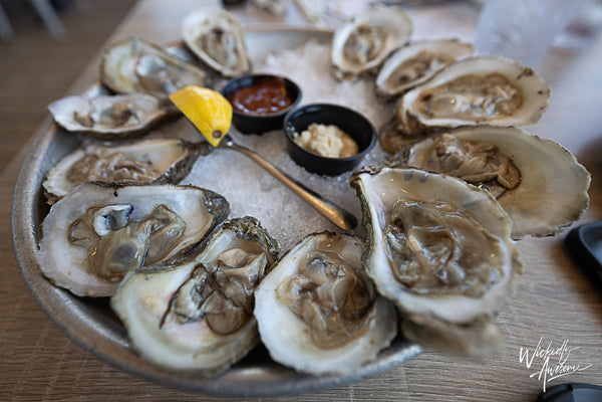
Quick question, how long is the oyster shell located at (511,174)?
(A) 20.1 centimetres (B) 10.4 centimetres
B
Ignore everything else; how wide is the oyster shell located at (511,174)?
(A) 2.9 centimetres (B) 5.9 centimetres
B
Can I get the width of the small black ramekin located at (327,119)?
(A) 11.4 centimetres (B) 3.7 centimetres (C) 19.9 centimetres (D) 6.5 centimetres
D
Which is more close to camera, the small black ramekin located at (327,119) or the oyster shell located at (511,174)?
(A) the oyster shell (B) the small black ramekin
A
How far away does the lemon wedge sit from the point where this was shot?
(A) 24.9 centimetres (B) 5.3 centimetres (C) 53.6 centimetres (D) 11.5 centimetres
A
